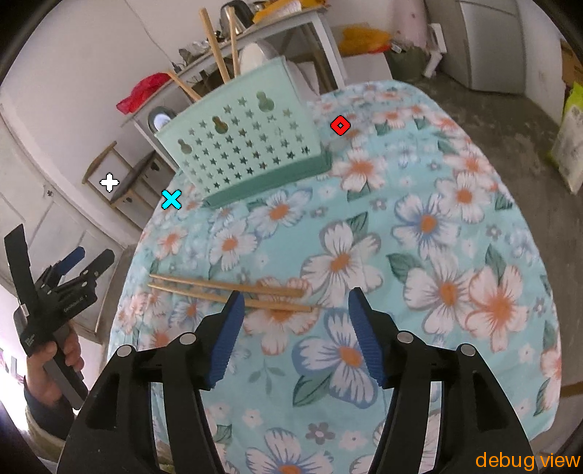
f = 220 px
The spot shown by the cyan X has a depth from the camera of 38 cm.
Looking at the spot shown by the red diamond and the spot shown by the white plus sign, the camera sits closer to the spot shown by the red diamond.
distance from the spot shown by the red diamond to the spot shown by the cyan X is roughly 33 cm
